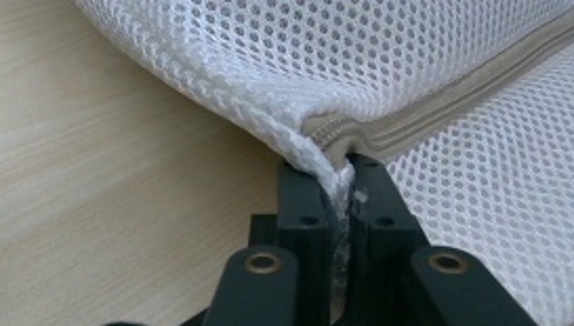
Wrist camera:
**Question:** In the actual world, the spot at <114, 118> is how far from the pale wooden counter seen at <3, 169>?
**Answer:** 0.045 meters

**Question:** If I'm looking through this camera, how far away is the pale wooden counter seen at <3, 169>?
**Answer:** 0.166 meters

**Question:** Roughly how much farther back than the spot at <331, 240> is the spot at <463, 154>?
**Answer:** 0.083 meters

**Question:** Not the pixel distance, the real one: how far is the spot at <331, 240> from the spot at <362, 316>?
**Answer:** 0.015 meters

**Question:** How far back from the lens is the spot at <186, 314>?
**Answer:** 0.147 meters

